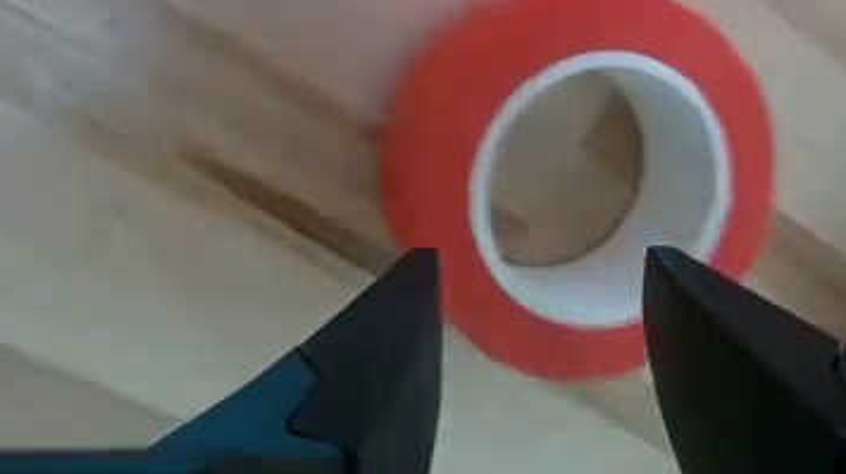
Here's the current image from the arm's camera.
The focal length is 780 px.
With pixel x increasing to the right, is the red tape roll at <577, 186>'s x-coordinate minus the image centre's x negative or positive?
a: positive
b: negative
a
Would the red tape roll at <577, 186> have to move leftward in the picture to reach its centre?
a: yes
b: no
a
